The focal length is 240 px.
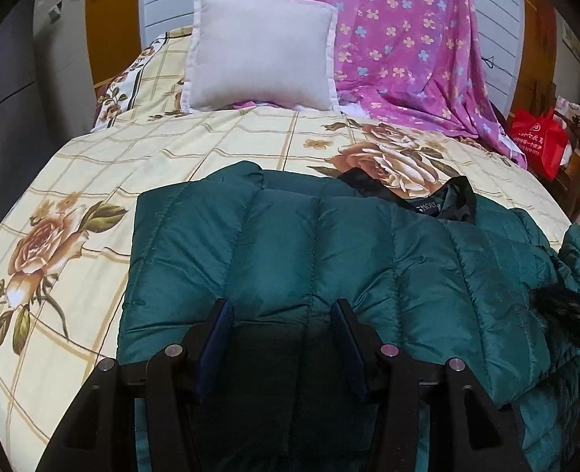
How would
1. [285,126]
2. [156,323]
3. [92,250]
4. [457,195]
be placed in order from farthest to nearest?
[285,126] > [457,195] > [92,250] > [156,323]

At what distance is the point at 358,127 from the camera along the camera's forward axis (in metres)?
0.420

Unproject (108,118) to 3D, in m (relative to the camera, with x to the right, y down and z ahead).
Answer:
(-0.553, -0.368, 0.511)

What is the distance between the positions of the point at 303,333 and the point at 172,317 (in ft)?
0.207

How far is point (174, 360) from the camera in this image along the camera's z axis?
6.4 centimetres

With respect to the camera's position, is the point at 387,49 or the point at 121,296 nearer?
the point at 121,296

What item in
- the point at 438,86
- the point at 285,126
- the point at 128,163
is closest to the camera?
the point at 128,163

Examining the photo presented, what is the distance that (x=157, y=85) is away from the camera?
1.764 feet

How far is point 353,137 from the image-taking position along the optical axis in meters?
0.377

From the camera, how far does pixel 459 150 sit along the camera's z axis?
42.2 cm

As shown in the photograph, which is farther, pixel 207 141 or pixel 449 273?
pixel 207 141

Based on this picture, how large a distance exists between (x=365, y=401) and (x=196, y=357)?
0.189ft

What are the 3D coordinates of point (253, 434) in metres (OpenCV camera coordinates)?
(-0.013, 0.076, 0.067)

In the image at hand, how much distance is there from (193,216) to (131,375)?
0.328 feet

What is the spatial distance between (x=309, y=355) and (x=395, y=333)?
4.1 centimetres

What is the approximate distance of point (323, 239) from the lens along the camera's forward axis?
0.132m

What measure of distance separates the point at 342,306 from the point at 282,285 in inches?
1.26

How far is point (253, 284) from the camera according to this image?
114 mm

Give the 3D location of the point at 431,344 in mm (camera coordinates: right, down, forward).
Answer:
(67, 50, 90)

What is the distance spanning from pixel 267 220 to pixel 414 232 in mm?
95

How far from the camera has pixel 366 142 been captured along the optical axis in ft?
1.214

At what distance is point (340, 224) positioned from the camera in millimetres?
139

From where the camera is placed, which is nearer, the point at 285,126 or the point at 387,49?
the point at 285,126
